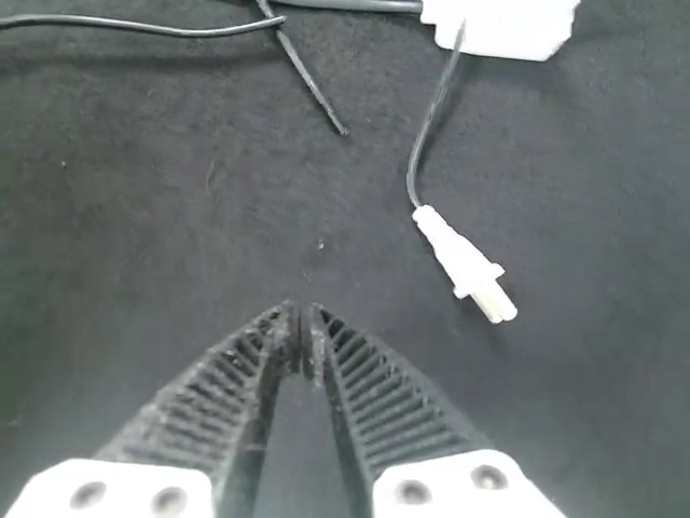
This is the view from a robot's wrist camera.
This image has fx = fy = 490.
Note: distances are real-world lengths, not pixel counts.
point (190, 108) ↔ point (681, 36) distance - 8.6 inches
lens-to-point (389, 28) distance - 8.1 inches
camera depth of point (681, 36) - 8.6 inches
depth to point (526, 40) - 7.9 inches
